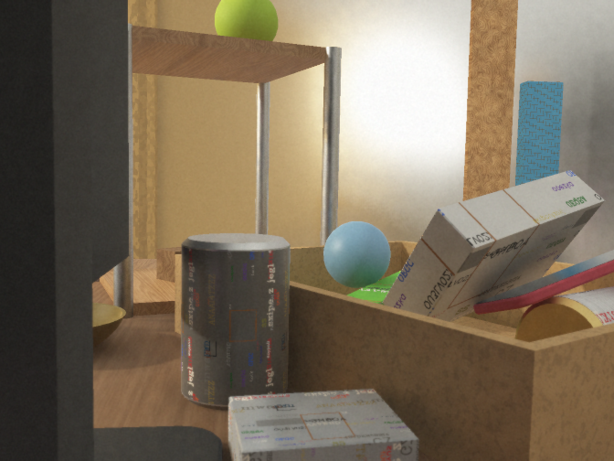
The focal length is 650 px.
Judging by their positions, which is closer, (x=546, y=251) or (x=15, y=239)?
(x=15, y=239)

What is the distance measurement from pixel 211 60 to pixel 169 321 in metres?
0.321

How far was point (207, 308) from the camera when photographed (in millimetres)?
419

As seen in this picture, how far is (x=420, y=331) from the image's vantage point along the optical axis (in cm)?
36.3

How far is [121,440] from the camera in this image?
0.353 meters

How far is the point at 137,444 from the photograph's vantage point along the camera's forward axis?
349 millimetres

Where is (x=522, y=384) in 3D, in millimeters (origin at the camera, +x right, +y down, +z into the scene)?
(103, 74, 309)

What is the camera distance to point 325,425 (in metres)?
0.329

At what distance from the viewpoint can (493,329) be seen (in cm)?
64.7

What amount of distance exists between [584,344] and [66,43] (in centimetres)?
27.6

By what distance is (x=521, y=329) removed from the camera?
1.480 feet

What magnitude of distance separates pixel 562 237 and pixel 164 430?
13.04 inches

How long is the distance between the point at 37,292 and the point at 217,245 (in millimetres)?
193

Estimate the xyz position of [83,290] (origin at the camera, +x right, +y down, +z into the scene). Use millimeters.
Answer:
(-91, 24, 267)

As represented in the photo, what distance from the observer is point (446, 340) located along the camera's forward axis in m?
0.347

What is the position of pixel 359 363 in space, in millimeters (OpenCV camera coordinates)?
(33, 84, 407)

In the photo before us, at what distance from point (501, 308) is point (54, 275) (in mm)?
321

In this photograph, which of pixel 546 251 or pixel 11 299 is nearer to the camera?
pixel 11 299

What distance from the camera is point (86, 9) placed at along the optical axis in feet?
0.874

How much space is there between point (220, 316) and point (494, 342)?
177 mm
